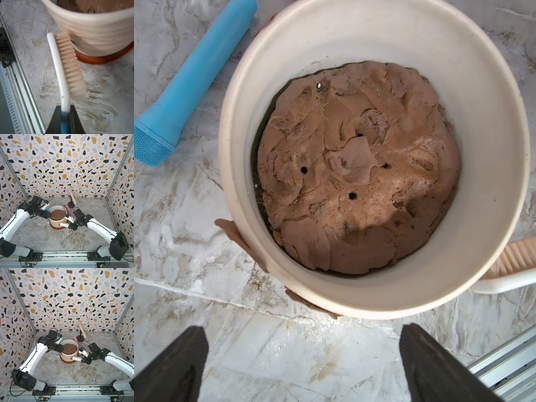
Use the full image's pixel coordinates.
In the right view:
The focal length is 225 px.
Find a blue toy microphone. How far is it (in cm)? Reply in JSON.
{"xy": [189, 87], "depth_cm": 26.9}
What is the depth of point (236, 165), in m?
0.148
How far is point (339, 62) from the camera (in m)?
0.193
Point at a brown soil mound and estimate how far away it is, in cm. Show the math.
Pixel: (356, 166)
Edges: (262, 197), (453, 138)
Size in the image = sqrt((453 - 262)^2 + (197 - 138)^2) = 200 px
Real size: about 17.1 cm
Distance from the camera = focal length * real size / size in the image = 225 * 17.1 / 200 = 19.2 cm
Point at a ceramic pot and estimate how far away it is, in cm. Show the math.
Pixel: (492, 104)
Edges: (218, 159), (529, 159)
Size in the image = 529 - 218 = 311 px
Real size: about 20.0 cm
Distance from the camera = focal length * real size / size in the image = 225 * 20.0 / 311 = 14.5 cm
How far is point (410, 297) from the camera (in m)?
0.161
